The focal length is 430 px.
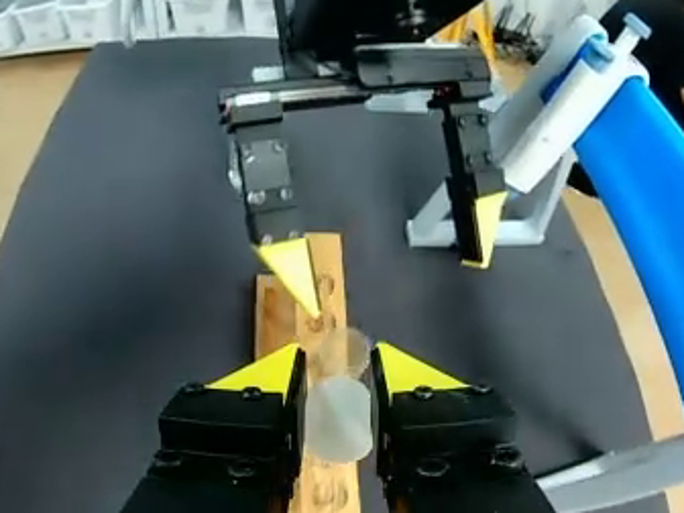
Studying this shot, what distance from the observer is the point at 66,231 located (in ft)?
1.299

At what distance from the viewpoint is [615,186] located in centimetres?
22.2

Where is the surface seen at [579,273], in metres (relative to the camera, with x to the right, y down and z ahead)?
(0.279, 0.029, 0.455)

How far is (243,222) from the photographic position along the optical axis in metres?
0.437

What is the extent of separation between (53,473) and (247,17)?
1.896 meters

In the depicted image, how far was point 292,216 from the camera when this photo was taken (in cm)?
17.2

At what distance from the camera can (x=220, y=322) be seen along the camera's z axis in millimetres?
377

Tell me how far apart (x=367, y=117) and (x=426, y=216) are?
20.2 centimetres

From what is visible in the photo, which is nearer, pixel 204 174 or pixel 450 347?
pixel 450 347

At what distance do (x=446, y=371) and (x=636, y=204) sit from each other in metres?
0.229

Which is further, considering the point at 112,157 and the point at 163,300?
the point at 112,157

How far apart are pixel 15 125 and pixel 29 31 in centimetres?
51.0

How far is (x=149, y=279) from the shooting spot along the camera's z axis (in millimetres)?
387

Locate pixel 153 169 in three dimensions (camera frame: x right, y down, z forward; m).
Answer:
(-0.219, -0.095, 0.457)

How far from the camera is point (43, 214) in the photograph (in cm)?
40.0

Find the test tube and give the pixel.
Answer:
[336,416]

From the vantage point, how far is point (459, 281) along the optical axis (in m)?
0.431

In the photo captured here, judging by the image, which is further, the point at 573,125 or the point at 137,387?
the point at 137,387
